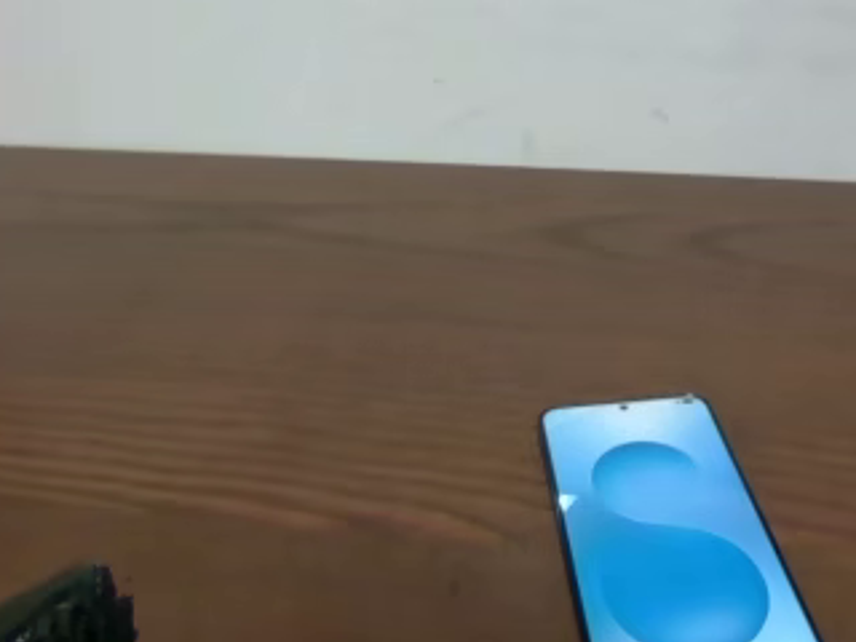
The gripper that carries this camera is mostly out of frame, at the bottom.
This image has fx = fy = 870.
From where this photo was taken, how far away is the phone at (688, 576)?

30 cm

How much lateral travel brings the tool tip in line with the phone at (688, 576)?

6 cm to the right

